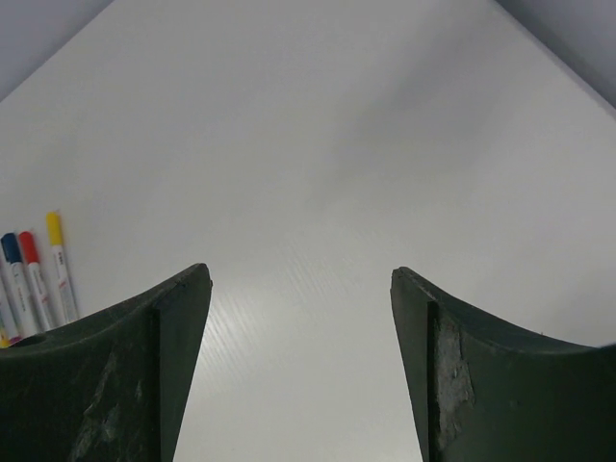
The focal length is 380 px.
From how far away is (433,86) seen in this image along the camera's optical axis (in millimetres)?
338

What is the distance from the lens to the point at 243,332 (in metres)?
0.348

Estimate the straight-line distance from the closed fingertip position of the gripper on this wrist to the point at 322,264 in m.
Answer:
0.190

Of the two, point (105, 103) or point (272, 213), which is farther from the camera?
point (105, 103)

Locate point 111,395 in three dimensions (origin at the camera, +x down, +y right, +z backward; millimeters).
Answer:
(35, -43, -78)

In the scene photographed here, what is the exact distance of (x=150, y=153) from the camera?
1.363ft

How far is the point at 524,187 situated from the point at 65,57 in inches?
21.78

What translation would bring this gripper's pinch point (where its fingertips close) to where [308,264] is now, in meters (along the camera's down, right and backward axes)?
(0.016, -0.003, -0.193)

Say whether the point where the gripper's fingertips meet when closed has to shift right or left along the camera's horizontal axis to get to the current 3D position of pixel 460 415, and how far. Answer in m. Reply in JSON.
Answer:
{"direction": "right", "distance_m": 0.034}

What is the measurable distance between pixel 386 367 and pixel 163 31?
441 millimetres

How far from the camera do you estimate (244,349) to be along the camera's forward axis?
34.5cm

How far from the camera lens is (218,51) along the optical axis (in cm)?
41.4

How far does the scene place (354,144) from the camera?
0.350 metres

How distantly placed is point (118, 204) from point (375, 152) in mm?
284

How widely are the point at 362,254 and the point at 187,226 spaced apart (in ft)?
0.597

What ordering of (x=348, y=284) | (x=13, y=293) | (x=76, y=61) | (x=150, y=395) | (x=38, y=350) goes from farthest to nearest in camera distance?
(x=76, y=61) → (x=13, y=293) → (x=348, y=284) → (x=150, y=395) → (x=38, y=350)

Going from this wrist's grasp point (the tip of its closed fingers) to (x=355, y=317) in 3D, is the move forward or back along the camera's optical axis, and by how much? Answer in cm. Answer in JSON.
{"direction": "forward", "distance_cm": 17.3}

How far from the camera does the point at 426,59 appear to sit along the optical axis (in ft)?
1.129

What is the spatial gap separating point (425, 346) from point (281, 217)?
26.5 centimetres

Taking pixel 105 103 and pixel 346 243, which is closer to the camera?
pixel 346 243

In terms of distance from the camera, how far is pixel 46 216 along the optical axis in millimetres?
438

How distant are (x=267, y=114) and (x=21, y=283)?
1.118 ft

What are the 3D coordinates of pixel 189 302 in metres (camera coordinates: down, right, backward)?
(0.025, -0.042, -0.125)

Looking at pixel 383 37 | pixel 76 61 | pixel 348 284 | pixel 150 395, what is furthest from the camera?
pixel 76 61

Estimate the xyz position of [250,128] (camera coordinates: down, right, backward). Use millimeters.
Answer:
(-101, -66, -384)

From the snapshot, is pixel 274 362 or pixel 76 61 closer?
pixel 274 362

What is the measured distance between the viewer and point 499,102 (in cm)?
31.9
